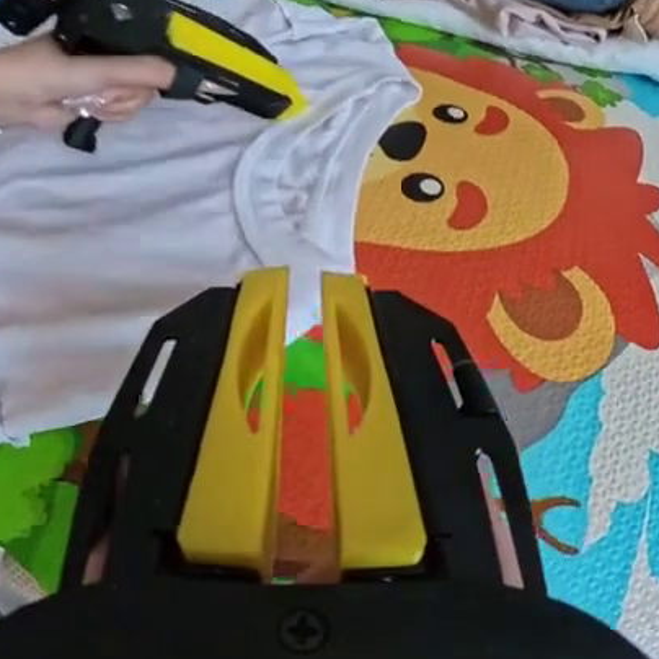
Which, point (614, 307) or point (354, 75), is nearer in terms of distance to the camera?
point (614, 307)

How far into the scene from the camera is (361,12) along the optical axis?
1.924ft

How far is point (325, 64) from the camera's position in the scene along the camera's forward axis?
47.4 cm

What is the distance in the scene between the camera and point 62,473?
0.273m

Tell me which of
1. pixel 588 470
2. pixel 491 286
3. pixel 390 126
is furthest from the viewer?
pixel 390 126

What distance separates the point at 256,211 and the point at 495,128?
0.873 feet

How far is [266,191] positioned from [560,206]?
10.38 inches

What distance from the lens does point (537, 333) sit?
31.5 centimetres

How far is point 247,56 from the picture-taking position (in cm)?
24.7

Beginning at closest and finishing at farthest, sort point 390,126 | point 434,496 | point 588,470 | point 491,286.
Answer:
point 434,496 < point 588,470 < point 491,286 < point 390,126

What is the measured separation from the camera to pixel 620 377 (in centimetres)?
29.6

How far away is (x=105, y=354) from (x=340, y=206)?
0.725 feet

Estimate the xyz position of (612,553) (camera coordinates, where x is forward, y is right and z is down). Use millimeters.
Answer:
(241, 177, 143)

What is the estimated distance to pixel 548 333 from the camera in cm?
31.4

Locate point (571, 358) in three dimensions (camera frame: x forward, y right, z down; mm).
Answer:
(305, 173, 23)

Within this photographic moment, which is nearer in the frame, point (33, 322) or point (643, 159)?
point (33, 322)

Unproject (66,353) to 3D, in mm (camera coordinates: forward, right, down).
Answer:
(307, -194, 21)

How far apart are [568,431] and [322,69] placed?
442 mm

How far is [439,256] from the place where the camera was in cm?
35.0

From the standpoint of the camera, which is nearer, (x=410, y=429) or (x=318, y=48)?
(x=410, y=429)

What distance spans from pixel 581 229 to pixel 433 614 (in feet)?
1.281

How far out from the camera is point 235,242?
0.359m

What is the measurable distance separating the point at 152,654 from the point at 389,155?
423mm
